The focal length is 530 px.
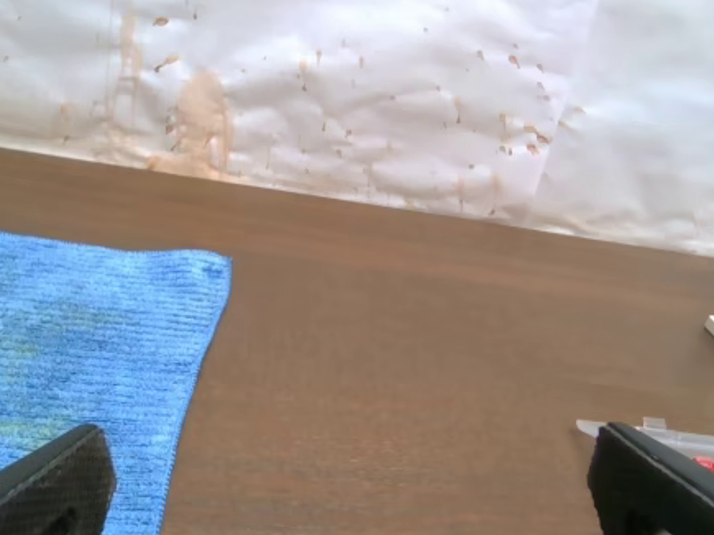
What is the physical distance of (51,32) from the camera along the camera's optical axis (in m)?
0.53

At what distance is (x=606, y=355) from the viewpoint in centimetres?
45.2

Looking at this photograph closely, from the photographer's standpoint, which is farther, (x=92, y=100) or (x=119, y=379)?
(x=92, y=100)

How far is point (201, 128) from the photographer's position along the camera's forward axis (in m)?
0.58

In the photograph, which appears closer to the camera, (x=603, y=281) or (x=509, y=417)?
(x=509, y=417)

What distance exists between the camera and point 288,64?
1.825 ft

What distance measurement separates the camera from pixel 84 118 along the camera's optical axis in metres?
0.57

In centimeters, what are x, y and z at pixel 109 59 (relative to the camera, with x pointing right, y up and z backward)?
(-25.9, 21.7, -54.3)

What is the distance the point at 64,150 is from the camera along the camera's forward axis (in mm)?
582

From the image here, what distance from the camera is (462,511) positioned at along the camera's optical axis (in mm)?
292

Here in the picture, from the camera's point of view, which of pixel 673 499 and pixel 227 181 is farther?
pixel 227 181

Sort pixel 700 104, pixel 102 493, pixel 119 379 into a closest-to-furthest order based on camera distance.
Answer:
1. pixel 102 493
2. pixel 119 379
3. pixel 700 104

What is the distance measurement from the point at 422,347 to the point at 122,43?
43.2cm

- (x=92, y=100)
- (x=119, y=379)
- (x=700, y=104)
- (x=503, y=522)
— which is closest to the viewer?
(x=503, y=522)

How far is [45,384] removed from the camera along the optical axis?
0.30m

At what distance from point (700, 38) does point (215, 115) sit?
52.3 cm

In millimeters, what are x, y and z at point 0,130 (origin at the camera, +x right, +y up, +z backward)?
(-392, 151, -566)

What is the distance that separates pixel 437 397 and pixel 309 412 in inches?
3.60

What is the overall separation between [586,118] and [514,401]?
0.37 meters

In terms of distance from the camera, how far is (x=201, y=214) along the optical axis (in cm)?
52.7

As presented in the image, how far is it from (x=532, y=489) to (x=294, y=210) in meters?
0.36

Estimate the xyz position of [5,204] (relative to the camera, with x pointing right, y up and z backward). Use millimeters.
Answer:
(-319, 57, -469)

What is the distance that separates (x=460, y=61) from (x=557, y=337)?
0.30m
